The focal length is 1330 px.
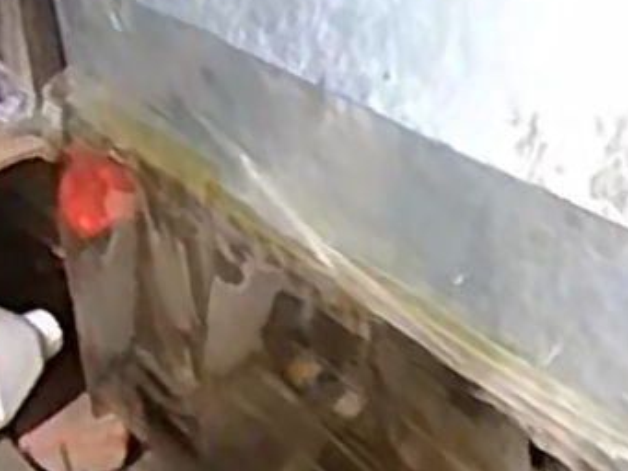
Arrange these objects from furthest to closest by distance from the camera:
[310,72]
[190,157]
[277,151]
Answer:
[190,157] → [277,151] → [310,72]

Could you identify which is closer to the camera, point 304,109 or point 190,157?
point 304,109

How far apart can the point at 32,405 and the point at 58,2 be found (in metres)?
0.386

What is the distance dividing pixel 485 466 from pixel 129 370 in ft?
1.559

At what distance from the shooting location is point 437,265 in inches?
28.53

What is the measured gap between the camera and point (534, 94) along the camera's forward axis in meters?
0.619

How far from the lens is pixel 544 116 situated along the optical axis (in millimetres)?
616

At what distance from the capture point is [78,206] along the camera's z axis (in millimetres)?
1075

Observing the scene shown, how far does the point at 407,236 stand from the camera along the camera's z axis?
74.9cm

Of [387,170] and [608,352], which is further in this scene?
[387,170]

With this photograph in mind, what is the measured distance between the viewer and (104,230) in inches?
43.05

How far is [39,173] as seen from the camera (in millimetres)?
1084

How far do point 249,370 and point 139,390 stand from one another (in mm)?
142

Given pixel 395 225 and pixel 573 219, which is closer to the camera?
pixel 573 219

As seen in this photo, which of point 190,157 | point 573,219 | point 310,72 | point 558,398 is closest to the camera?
point 573,219

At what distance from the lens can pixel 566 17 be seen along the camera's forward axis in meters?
0.604

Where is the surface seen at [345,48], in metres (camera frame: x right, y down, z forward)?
(0.017, -0.102, 0.729)

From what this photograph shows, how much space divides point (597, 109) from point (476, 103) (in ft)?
0.227

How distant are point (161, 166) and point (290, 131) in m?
0.202

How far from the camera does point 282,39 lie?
776 mm

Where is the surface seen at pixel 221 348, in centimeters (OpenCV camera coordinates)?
(-7.6, 9.4, 110.1)

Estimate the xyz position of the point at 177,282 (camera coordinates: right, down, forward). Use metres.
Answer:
(-0.112, 0.038, 1.089)

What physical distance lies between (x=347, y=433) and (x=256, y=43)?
30.8 centimetres
